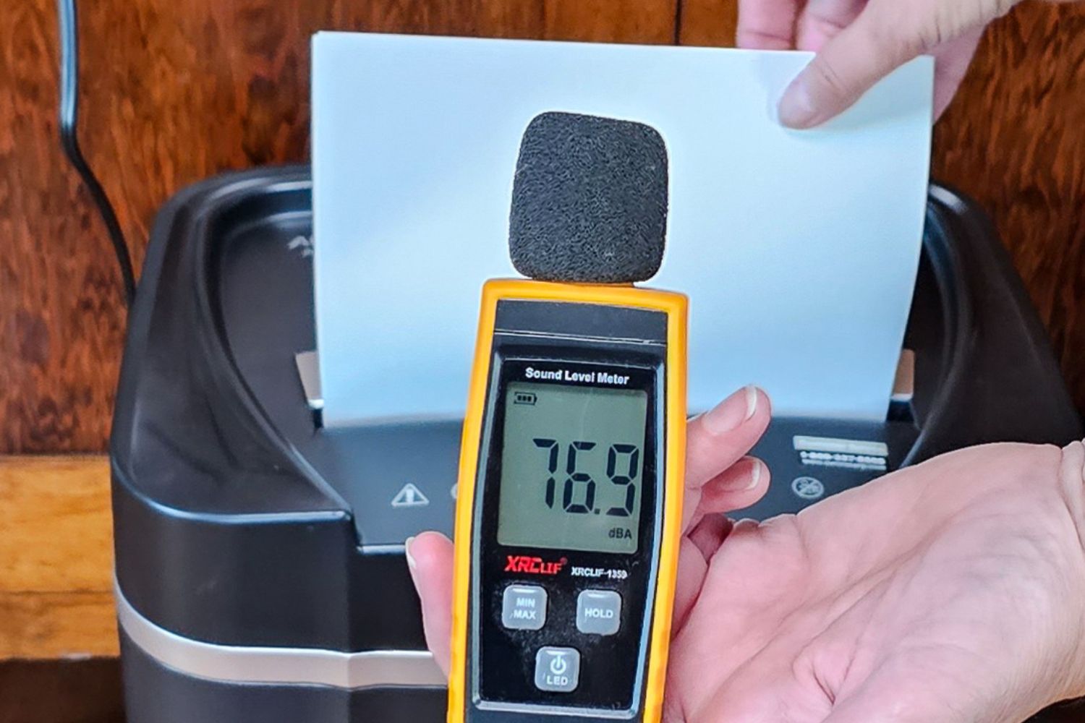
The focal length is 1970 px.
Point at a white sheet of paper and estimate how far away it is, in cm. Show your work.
Position in the image: (729, 236)
Opposite edges: (317, 197), (920, 232)
Span in the image = sqrt((920 - 317)^2 + (232 - 197)^2) = 604 px
Physical span: about 19.5 cm
Distance from the camera = focal length * physical span / span in the image = 1970 * 19.5 / 604 = 63.6 cm
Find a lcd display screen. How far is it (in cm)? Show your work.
Position in the image: (573, 466)
Opposite edges: (566, 549), (577, 386)
Span in the image = sqrt((577 - 566)^2 + (549 - 386)^2) = 163 px
Physical span: about 4.7 cm
Distance from the camera = focal length * physical span / span in the image = 1970 * 4.7 / 163 = 56.8 cm
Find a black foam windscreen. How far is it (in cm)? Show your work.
Position in the image: (589, 201)
Opposite edges: (581, 281), (598, 116)
Span in the image = sqrt((598 - 581)^2 + (281 - 116)^2) = 166 px
Physical span: about 4.5 cm
Distance from the camera = focal length * physical span / span in the image = 1970 * 4.5 / 166 = 53.4 cm
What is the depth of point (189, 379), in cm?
63.9
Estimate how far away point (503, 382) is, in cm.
55.8
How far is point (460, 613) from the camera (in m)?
0.562
